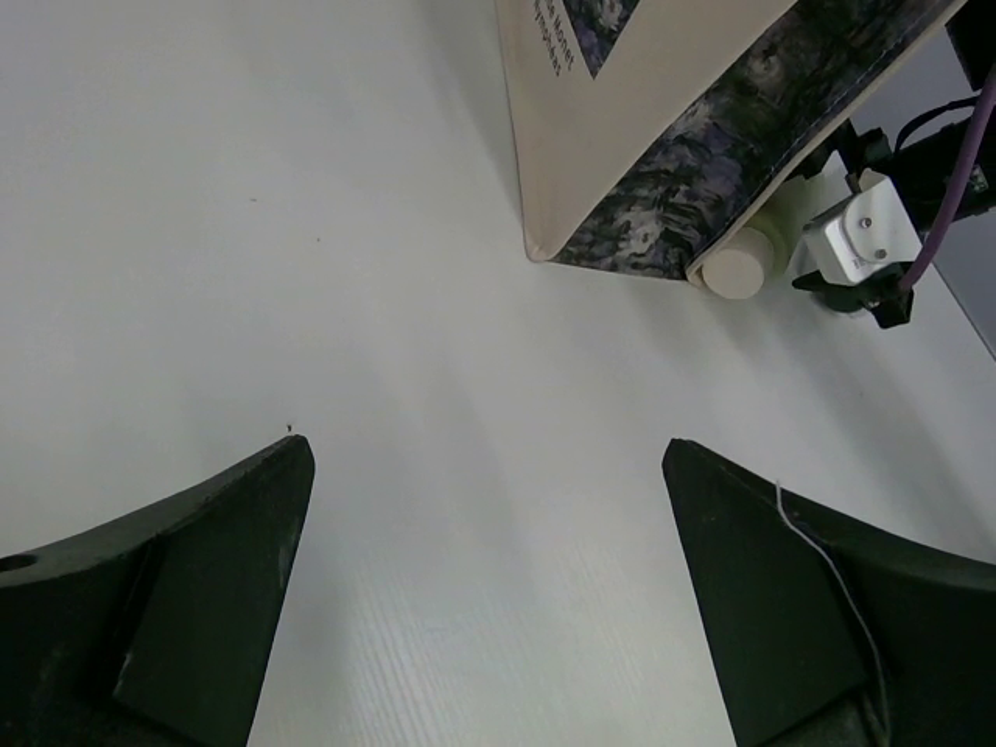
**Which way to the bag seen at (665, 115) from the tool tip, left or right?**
That's right.

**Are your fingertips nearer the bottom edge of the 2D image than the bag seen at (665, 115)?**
Yes.

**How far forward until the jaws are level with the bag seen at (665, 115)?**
I'd say 24.6 cm.

